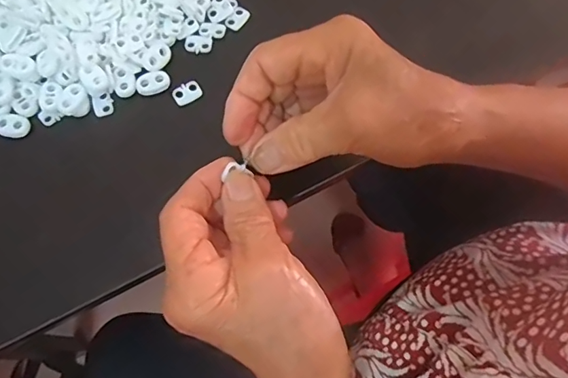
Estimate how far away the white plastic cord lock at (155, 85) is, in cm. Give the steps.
Edge pixels: (135, 87), (170, 78)
True size ≈ 2.4 cm
Apparent size = sqrt((170 - 135)^2 + (87 - 78)^2) = 36 px
Focal length ≈ 480 px
Depth = focal length * true size / apparent size = 480 * 2.4 / 36 = 32.0 cm
